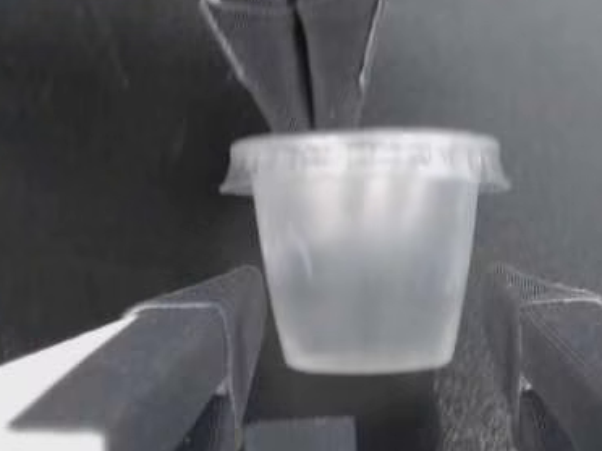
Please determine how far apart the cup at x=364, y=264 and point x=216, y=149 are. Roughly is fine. 51 millimetres
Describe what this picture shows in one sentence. A small, translucent plastic cup with a lid sits among dark grey gripper fingers against a dark background.
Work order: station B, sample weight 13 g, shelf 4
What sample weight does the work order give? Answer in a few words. 13 g
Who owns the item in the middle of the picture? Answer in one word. Unknown
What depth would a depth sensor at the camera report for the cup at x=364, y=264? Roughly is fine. 141 millimetres
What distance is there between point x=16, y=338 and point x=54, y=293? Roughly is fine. 9 millimetres
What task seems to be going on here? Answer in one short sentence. A gripper seems to be picking up or holding a small lidded plastic container.
